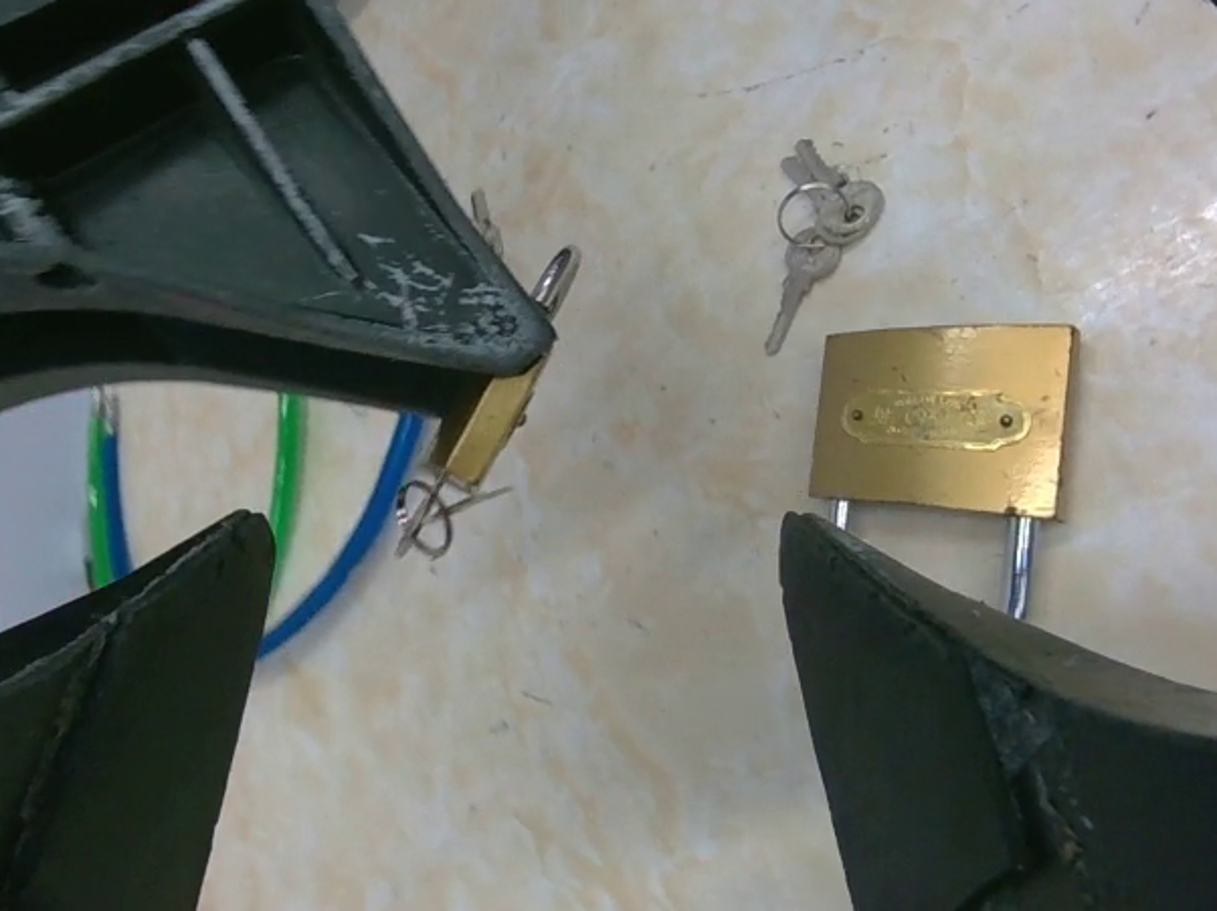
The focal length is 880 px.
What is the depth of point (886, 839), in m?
0.10
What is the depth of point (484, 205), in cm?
41.5
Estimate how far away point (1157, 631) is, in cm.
20.7
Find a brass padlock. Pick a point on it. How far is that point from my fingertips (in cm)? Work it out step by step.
Where the fingertips would meet: at (525, 540), depth ≈ 14.9 cm
Brass padlock: at (943, 396), depth ≈ 23.5 cm
Ahead = object depth - fingertip depth = 23.5 - 14.9 = 8.6 cm
Right of the fingertips ≈ 11.3 cm
Down from the fingertips ≈ -2.7 cm
Total distance = sqrt(ahead^2 + right^2 + down^2) = sqrt(8.6^2 + 11.3^2 + (-2.7)^2) = 14.5 cm
